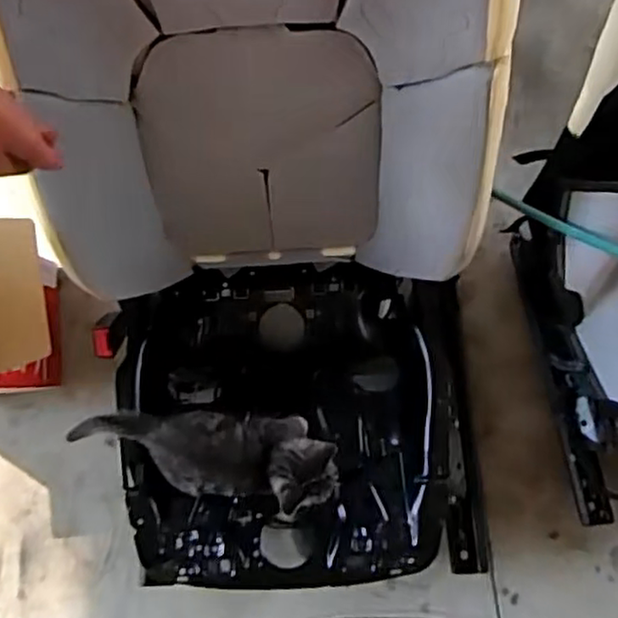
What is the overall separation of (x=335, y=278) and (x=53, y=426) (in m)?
0.56

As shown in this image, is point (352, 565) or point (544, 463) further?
point (544, 463)

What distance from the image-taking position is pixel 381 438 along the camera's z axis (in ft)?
3.25

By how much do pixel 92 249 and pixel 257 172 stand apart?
0.23m

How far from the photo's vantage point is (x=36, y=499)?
3.719 feet

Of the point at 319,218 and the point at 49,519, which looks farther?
the point at 49,519

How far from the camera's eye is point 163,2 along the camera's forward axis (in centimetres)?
60.4

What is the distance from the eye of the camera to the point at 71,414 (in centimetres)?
117.4

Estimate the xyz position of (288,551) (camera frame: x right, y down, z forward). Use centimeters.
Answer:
(-3.5, 38.5, 109.5)

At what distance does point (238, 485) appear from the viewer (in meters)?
0.85

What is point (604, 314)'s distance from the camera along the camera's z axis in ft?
2.88

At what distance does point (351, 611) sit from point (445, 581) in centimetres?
15.8

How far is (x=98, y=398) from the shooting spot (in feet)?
3.89

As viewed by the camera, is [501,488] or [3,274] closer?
[3,274]

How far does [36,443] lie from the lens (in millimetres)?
1162

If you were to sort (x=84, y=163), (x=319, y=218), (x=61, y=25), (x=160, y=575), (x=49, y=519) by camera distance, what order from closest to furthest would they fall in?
(x=61, y=25) < (x=84, y=163) < (x=319, y=218) < (x=160, y=575) < (x=49, y=519)

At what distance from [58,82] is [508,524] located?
3.121 ft

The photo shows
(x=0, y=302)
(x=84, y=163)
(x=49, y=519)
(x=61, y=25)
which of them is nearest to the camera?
(x=61, y=25)

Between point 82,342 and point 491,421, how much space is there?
72.7 centimetres

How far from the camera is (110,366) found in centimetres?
119.6

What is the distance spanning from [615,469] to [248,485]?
562 millimetres

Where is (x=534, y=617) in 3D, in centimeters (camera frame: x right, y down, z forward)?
(35.5, 48.6, 110.9)

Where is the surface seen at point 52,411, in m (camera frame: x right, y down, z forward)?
(-0.456, 0.180, 1.185)
